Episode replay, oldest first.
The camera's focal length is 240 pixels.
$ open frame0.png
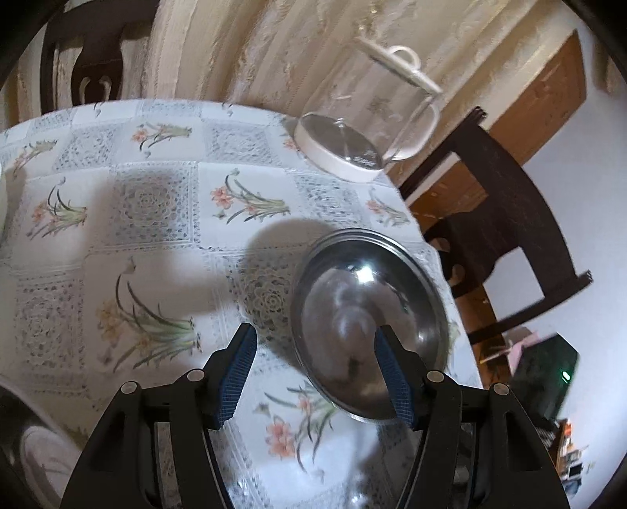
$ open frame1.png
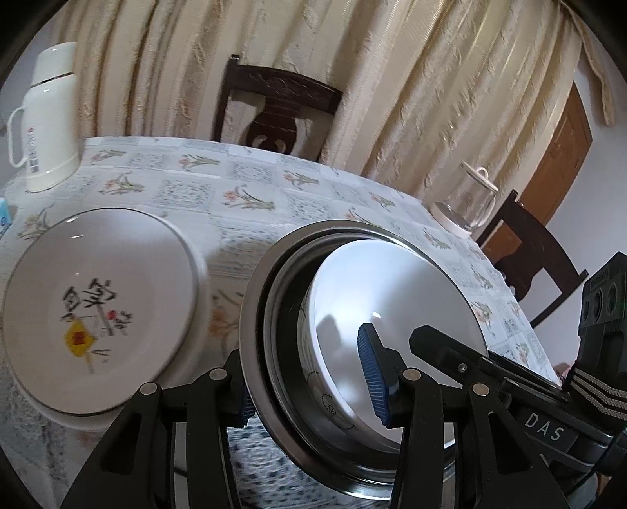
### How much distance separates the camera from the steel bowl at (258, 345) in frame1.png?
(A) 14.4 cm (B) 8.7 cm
(B) 8.7 cm

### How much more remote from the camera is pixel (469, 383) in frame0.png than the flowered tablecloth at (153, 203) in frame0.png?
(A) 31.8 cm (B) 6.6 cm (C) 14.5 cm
(B) 6.6 cm

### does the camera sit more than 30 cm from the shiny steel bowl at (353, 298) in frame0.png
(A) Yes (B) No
(B) No

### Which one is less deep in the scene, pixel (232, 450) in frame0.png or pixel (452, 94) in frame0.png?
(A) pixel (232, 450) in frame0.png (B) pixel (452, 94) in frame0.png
(A) pixel (232, 450) in frame0.png

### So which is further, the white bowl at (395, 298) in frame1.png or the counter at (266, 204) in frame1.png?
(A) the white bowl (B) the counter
(B) the counter

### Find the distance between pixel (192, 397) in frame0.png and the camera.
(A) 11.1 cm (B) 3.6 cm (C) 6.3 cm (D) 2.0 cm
(C) 6.3 cm

